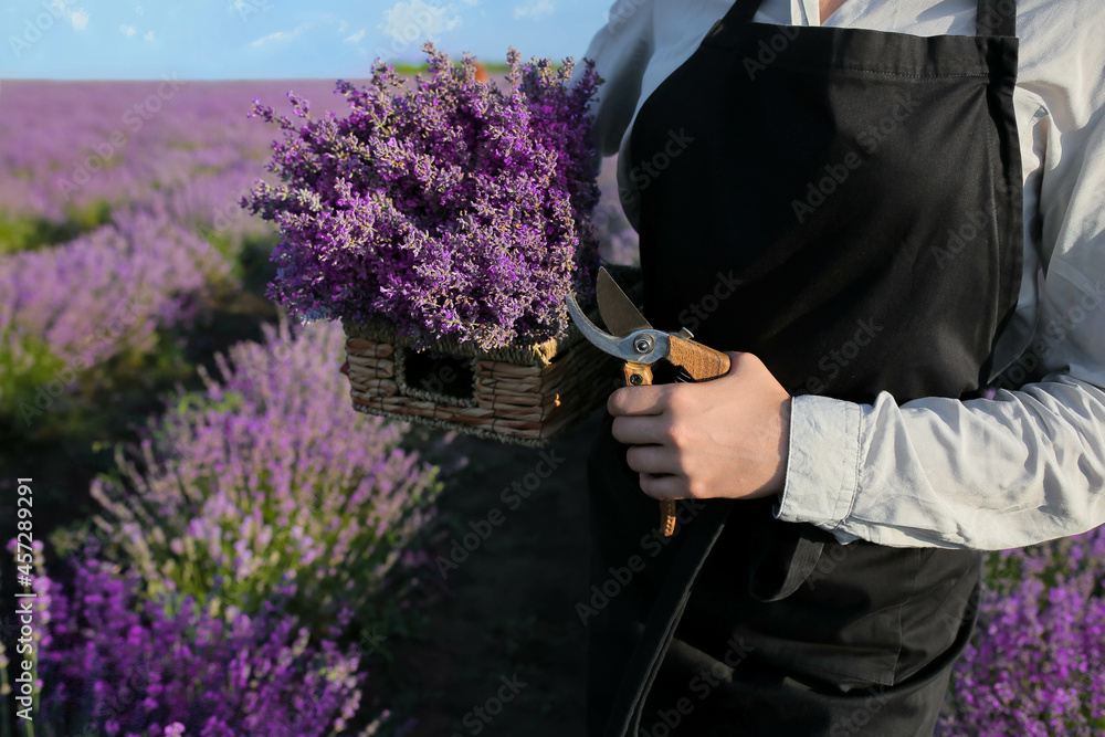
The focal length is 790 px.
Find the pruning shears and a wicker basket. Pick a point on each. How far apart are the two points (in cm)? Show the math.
Pruning shears: pixel (645, 350), depth ≈ 60.3 cm
Wicker basket: pixel (485, 379), depth ≈ 72.1 cm
Gap in the image plane ≈ 13.5 cm
Depth gap = 72.1 - 60.3 = 11.8 cm
Distance = √(gap in the image plane² + depth gap²) = √(13.5² + 11.8²) = 17.9 cm
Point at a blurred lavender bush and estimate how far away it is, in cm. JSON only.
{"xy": [274, 492], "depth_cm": 137.9}
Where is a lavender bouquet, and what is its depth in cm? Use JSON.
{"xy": [438, 202], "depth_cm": 70.1}
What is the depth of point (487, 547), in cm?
175.5
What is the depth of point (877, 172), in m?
0.570
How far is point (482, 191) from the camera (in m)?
0.669
